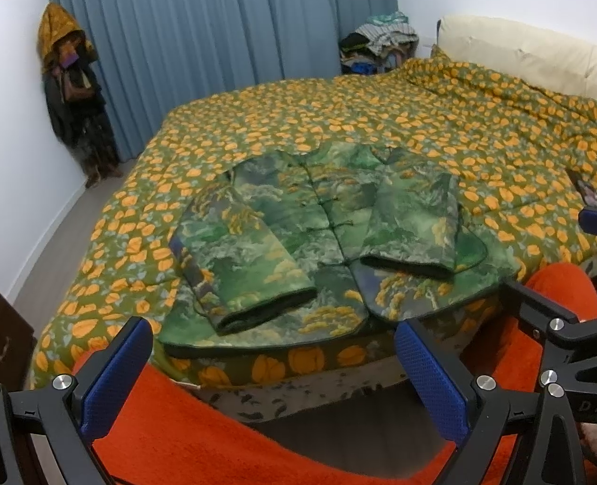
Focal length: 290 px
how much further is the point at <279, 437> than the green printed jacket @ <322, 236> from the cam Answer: 15 centimetres
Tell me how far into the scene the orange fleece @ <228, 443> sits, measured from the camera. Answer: 23 centimetres
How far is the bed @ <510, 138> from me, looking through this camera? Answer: 85 centimetres
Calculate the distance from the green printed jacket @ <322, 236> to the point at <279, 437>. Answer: 56 centimetres
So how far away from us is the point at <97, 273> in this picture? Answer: 54 centimetres
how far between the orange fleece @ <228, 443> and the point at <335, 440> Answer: 55 centimetres
